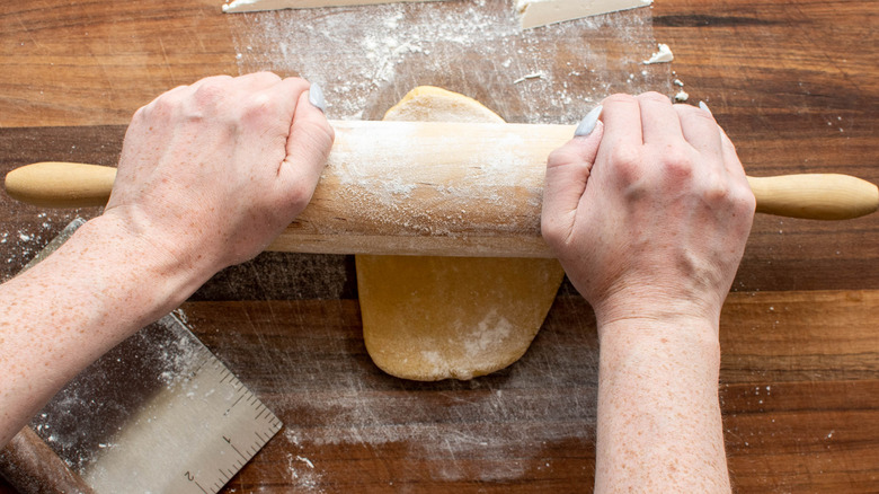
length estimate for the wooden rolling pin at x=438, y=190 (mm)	387
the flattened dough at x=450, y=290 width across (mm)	105
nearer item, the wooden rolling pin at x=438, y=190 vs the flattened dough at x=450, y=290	wooden rolling pin
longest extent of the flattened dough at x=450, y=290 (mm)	151
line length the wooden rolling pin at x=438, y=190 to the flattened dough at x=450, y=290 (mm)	81
